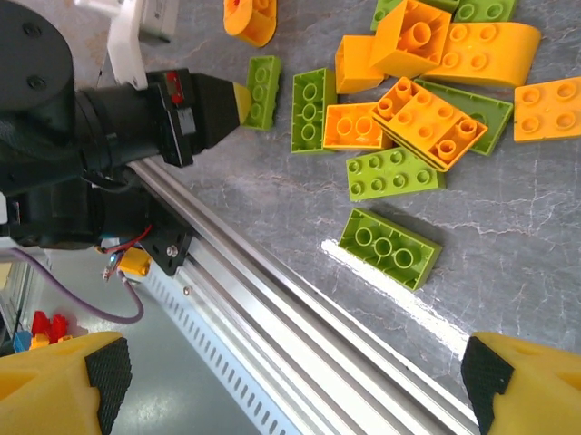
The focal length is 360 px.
[request] In the wrist image, what vertical offset does the orange brick located at x=410, y=36 have from the end effector's pointing axis (centimetres)? Use a full sentence.
[reply] Seen from the wrist camera, the orange brick located at x=410, y=36 sits off the gripper axis vertically, at 7.6 centimeters up.
[request] Please estimate how far the lime green lego located at x=265, y=68 lies ahead of the gripper tips along its pointing axis. Answer in centimetres. Use a full sentence.
[reply] The remaining forward travel before the fingers are even with the lime green lego located at x=265, y=68 is 27.4 centimeters.
[request] how much sideways and how much vertical for the gripper to target the lime green lego located at x=265, y=68
Answer in centimetres. Use a full sentence.
[reply] The alignment correction needed for the lime green lego located at x=265, y=68 in the gripper's frame is 2.6 centimeters left and 5.2 centimeters up.
